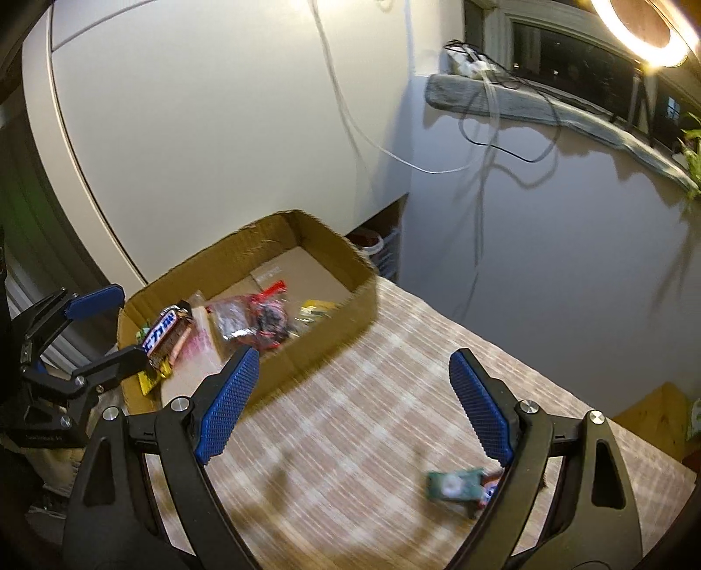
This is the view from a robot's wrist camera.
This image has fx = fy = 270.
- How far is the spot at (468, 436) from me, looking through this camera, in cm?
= 18.1
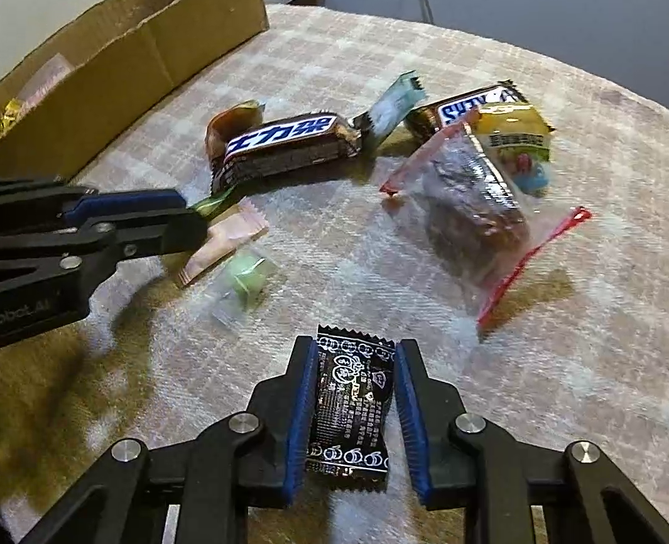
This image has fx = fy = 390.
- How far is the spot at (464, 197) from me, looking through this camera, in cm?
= 12.8
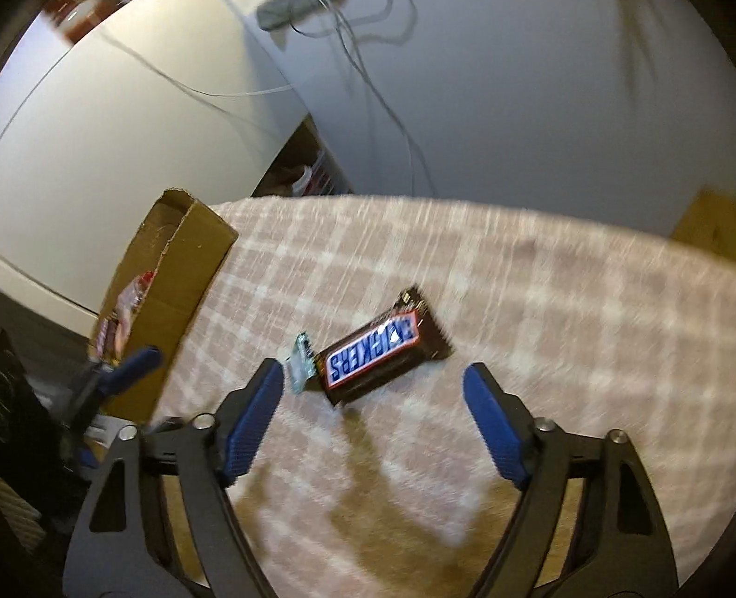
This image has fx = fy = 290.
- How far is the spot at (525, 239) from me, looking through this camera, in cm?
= 15.2
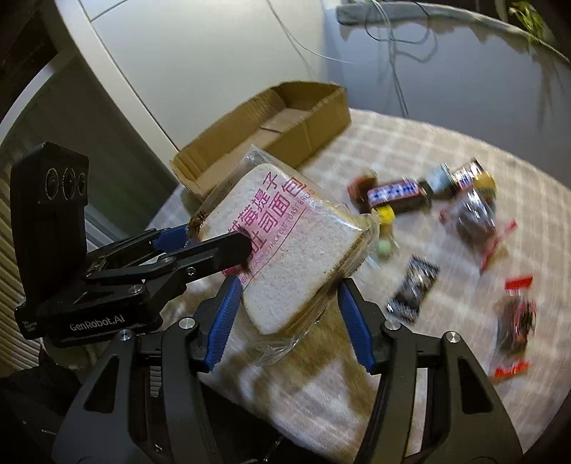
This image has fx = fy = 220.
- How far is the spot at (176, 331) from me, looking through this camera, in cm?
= 6.7
